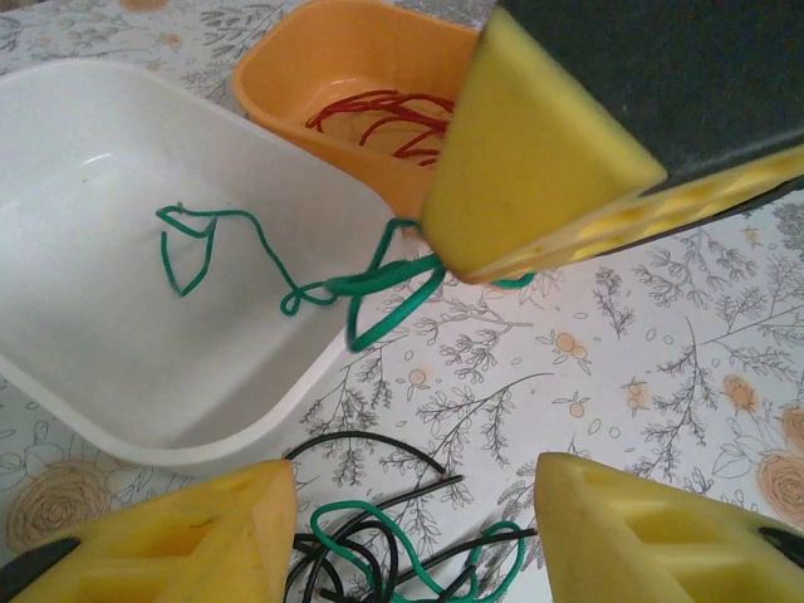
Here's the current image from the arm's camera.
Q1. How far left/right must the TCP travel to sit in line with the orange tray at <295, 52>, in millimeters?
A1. left: 82 millimeters

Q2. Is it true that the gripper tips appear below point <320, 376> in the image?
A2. yes

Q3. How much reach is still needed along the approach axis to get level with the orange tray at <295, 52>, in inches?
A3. 12.6 inches

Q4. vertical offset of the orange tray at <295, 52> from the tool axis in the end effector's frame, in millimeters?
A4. up: 81 millimeters

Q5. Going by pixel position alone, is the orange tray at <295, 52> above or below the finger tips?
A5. above

